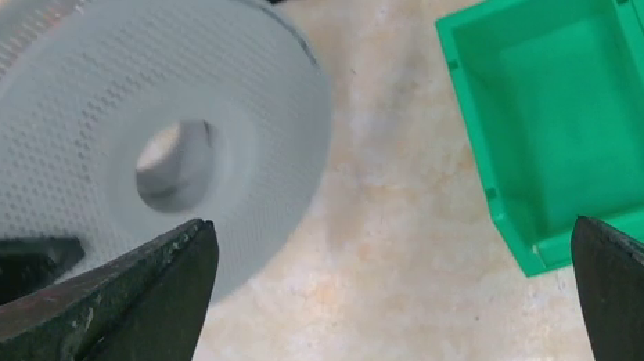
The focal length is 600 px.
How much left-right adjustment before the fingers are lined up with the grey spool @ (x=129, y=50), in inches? left: 5.0 inches
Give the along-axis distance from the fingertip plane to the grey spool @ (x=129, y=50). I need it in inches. 5.3 inches
